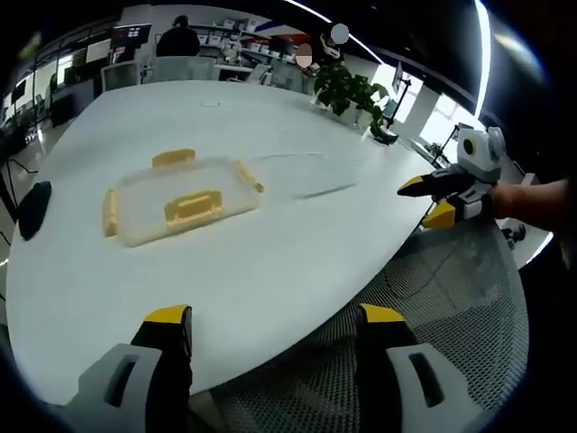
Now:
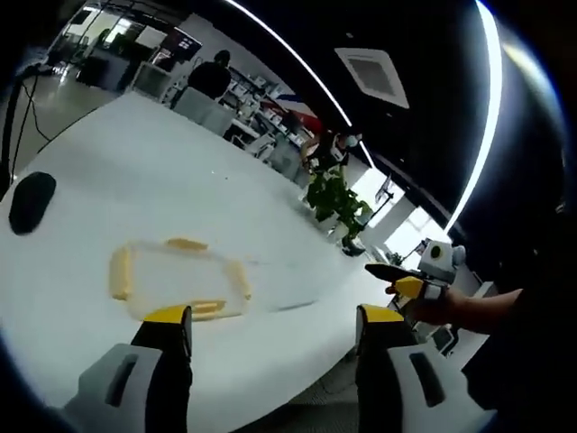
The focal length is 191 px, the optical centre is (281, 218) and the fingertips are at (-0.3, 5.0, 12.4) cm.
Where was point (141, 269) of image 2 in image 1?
[130, 199]
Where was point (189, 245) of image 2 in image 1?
[175, 158]
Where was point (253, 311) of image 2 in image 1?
[269, 203]
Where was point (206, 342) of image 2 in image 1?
[207, 247]
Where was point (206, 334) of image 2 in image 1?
[209, 237]
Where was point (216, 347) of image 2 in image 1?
[224, 249]
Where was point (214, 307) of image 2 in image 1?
[207, 200]
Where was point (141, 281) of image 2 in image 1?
[128, 210]
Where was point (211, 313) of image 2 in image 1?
[208, 212]
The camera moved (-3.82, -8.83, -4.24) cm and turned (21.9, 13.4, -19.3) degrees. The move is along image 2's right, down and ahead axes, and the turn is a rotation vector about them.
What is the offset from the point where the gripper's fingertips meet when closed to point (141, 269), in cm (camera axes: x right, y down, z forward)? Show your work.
In image 1: (130, 199)
Lens distortion: significant, but it mostly cancels in the depth
Without the rotation = (130, 199) rotated by (-21.9, -13.4, 19.3) degrees = (51, 206)
Parallax in x = 51 - 141 = -90 px
Pixels from centre = 51 - 281 = -230 px
Depth = (focal length * move right - pixels from centre * move ahead) / parallax = (191 * (-3.82) - (-230) * (-4.24)) / (-90) = (-729.62 - 975.2) / (-90) = -1704.82 / (-90) = 18.9 cm
Right of the camera ~ -17.8 cm
Down from the camera ~ 6.5 cm
From the fingertips = (right, down, depth) - fingertips = (-17.8, 6.5, 18.9) - (-0.3, 5.0, 12.4) = (-17.5, 1.5, 6.5) cm
Between the fingers? no
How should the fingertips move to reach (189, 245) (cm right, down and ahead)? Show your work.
In image 1: (175, 158)
Lens distortion: too large to triangulate
Depth ~ 24.2 cm
Right of the camera ~ -12.7 cm
Down from the camera ~ 3.8 cm
From the fingertips = (right, down, depth) - fingertips = (-12.7, 3.8, 24.2) - (-0.3, 5.0, 12.4) = (-12.4, -1.2, 11.8) cm
Between the fingers? no
